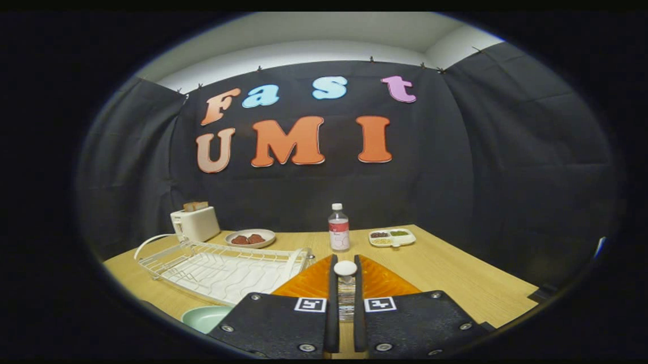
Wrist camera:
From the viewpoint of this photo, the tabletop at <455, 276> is 29.8 centimeters away.
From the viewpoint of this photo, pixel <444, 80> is 76.1 centimeters away.
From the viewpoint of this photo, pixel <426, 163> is 77.1 centimeters away.
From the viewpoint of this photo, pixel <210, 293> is 26.1 centimeters away.
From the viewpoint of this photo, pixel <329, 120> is 78.1 centimeters away.
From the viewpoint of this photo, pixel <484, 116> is 61.6 centimeters away.
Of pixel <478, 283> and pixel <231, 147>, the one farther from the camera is pixel <231, 147>.
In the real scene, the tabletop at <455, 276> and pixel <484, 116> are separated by 88.2 centimeters, point to point.
